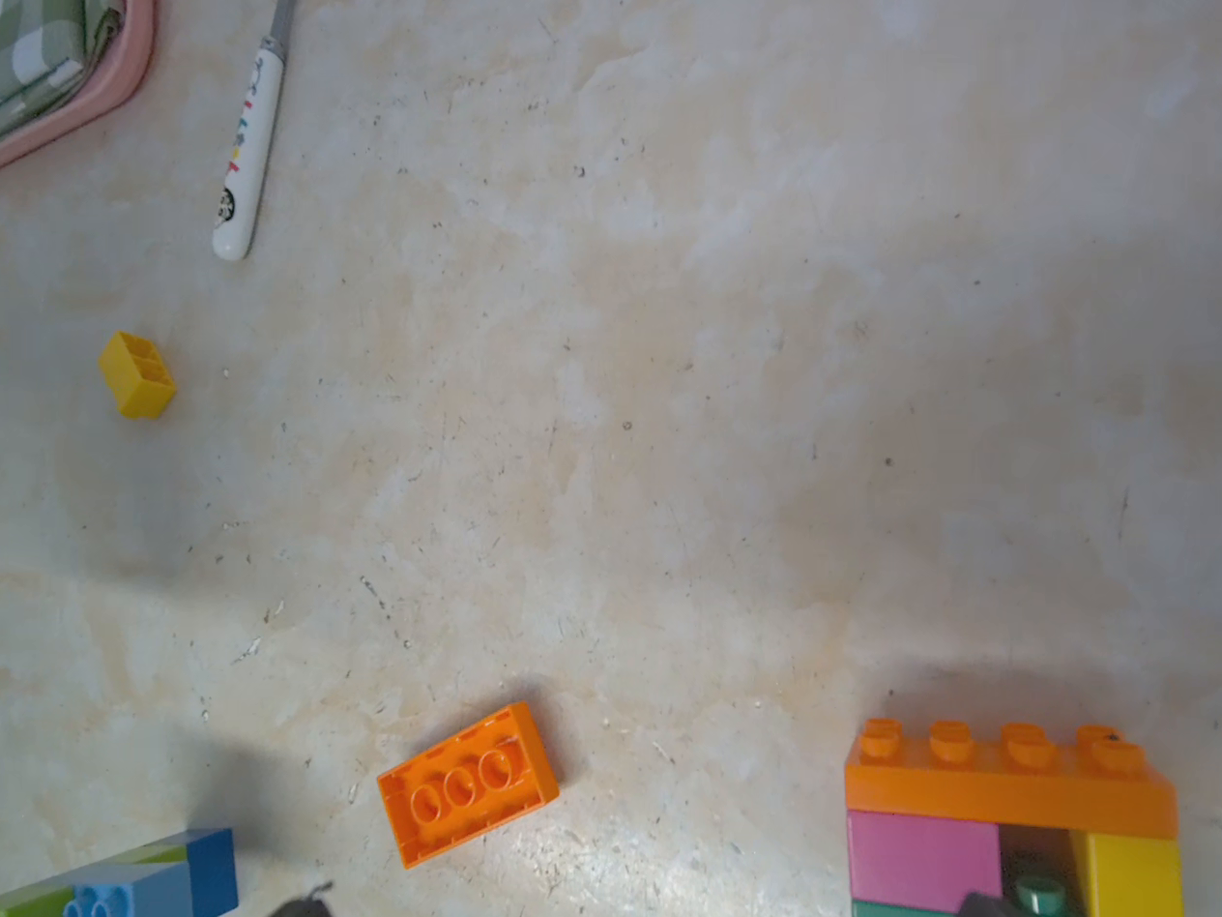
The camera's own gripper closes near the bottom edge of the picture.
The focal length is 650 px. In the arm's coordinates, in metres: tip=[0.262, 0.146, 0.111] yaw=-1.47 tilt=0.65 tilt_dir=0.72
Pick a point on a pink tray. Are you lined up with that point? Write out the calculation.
Pink tray: pixel (139, 36)
Where the gripper would land if it went straight down: (791, 751)
Gap right in the image ≈ -0.300 m
Gap up in the image ≈ 0.282 m
Image right, in the arm's axes = (cos(yaw), sin(yaw)) = (cos(-1.47), sin(-1.47)) = (0.101, -0.995)
Image up, in the arm's axes = (-sin(yaw), cos(yaw)) = (0.995, 0.101)
Move = gap right × image right + gap up × image up = -0.300 × (0.101, -0.995) + 0.282 × (0.995, 0.101) = (0.250, 0.327) m
Goal = tip + move = (0.262, 0.146) + (0.250, 0.327) = (0.512, 0.473) m
Length of the move = √(0.250² + 0.327²) = 0.412 m
Lined up (within 0.02 m)? 0.412 ≥ 0.02, so no
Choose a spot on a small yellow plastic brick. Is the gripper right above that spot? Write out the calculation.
Small yellow plastic brick: pixel (137, 374)
Where the gripper would land if it went straight down: (791, 751)
Gap right in the image ≈ -0.284 m
Gap up in the image ≈ 0.128 m
Image right, in the arm's axes = (cos(yaw), sin(yaw)) = (cos(-1.47), sin(-1.47)) = (0.101, -0.995)
Image up, in the arm's axes = (-sin(yaw), cos(yaw)) = (0.995, 0.101)
Move = gap right × image right + gap up × image up = -0.284 × (0.101, -0.995) + 0.128 × (0.995, 0.101) = (0.099, 0.296) m
Goal = tip + move = (0.262, 0.146) + (0.099, 0.296) = (0.361, 0.442) m
Length of the move = √(0.099² + 0.296²) = 0.312 m
Lined up (within 0.02 m)? 0.312 ≥ 0.02, so no
